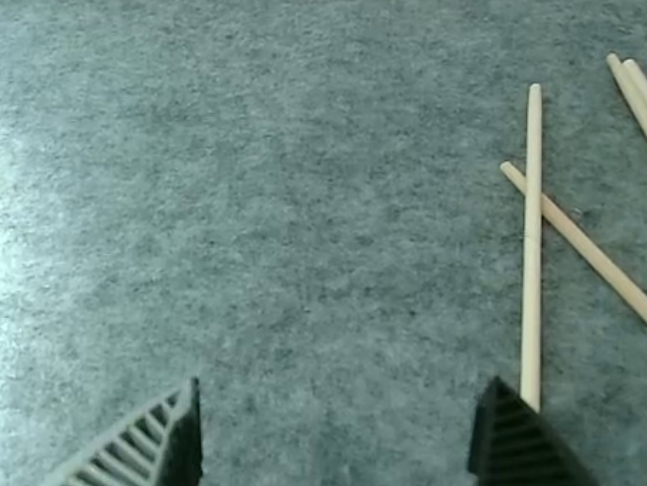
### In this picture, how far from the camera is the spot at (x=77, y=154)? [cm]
25.7 centimeters.

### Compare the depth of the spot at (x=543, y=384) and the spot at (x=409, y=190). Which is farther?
The spot at (x=409, y=190).

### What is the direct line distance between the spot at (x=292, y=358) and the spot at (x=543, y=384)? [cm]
7.5 centimeters.

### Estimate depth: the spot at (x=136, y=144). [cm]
26.0 centimeters.

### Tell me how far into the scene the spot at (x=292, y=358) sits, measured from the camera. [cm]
20.0 centimeters.

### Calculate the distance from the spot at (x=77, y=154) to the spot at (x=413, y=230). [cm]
13.7 centimeters.

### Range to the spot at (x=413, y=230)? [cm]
23.3 centimeters.

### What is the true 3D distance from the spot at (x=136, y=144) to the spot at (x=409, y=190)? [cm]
11.1 centimeters.

